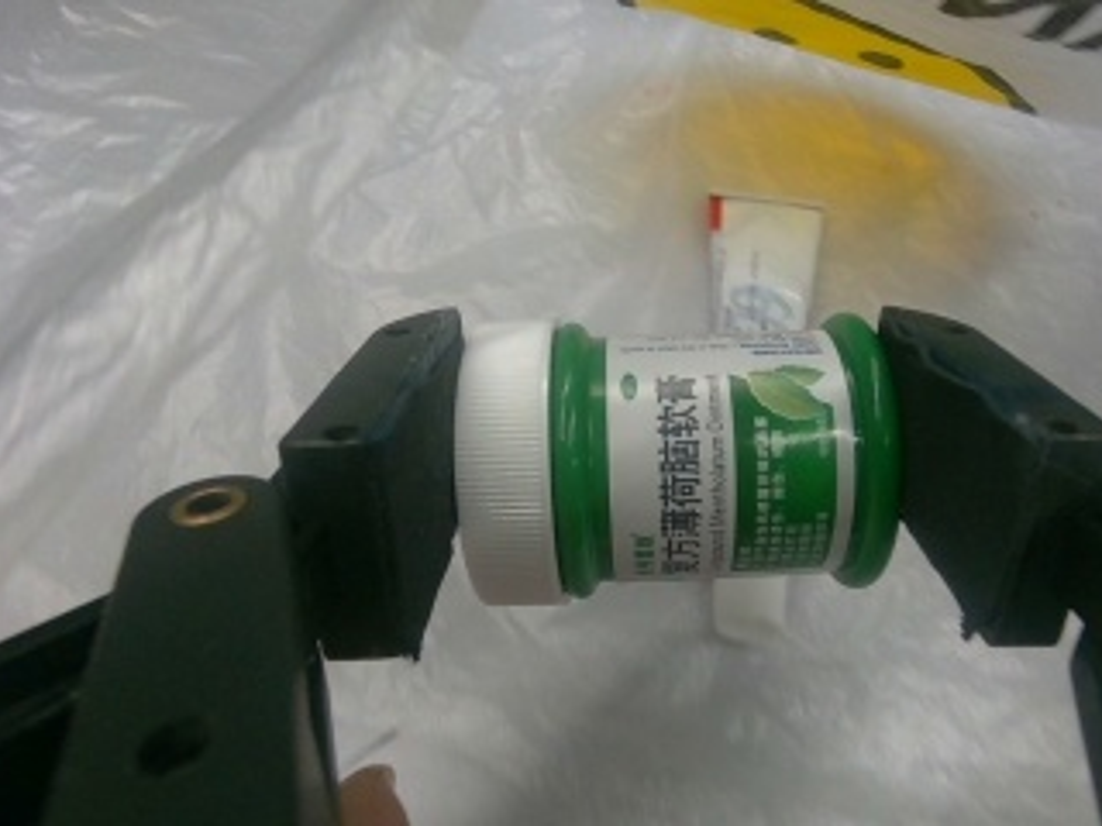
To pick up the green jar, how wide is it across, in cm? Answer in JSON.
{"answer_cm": 2.9}
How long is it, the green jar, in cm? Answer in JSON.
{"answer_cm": 5.0}
